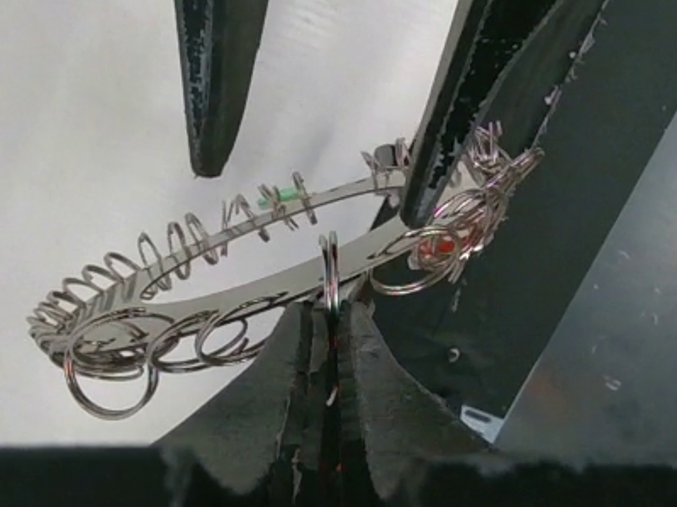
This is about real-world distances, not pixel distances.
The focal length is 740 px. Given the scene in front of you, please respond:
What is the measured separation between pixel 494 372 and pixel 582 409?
0.063 meters

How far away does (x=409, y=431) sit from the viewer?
0.268 feet

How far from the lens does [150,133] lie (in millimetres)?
388

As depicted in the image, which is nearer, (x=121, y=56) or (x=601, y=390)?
(x=121, y=56)

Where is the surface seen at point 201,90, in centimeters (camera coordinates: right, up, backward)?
(-2.3, 2.7, -12.3)

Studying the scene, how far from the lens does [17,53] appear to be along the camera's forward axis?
37.3 centimetres

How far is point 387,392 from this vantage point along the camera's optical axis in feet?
0.310

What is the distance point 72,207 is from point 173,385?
116 millimetres

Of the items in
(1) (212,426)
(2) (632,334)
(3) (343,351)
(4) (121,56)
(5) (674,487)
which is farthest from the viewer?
(2) (632,334)

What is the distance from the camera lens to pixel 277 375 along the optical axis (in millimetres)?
100

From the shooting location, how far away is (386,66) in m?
0.386

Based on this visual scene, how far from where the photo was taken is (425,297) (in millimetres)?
422

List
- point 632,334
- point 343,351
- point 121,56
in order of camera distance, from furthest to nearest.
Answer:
point 632,334 > point 121,56 > point 343,351

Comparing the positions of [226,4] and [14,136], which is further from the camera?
[14,136]

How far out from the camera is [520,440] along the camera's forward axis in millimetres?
453

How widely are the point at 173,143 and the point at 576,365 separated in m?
0.266

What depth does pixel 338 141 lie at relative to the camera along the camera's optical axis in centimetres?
39.5

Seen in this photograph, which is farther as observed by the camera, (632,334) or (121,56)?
(632,334)

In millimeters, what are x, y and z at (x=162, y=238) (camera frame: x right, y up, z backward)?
(-96, 9, -404)

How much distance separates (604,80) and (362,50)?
134mm

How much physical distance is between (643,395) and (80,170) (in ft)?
1.161

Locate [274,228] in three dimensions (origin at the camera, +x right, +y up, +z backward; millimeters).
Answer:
(-35, 14, -404)

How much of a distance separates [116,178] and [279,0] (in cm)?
12.8
